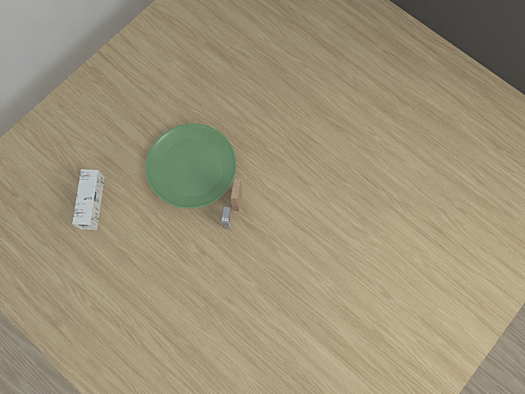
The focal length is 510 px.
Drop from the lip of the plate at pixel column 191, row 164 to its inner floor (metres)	0.013
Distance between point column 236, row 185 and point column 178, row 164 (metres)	0.189
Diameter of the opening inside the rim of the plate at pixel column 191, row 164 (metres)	0.202
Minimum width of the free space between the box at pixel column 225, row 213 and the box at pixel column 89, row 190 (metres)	0.283
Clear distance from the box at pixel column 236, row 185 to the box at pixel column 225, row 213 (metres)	0.009
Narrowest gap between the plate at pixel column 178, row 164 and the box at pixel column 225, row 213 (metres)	0.033
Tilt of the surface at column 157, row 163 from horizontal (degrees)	20
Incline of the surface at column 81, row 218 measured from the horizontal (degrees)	0
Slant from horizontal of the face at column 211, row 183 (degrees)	1
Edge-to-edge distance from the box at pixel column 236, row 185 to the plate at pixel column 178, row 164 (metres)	0.016
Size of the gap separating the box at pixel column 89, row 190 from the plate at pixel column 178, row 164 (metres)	0.099
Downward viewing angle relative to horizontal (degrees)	73
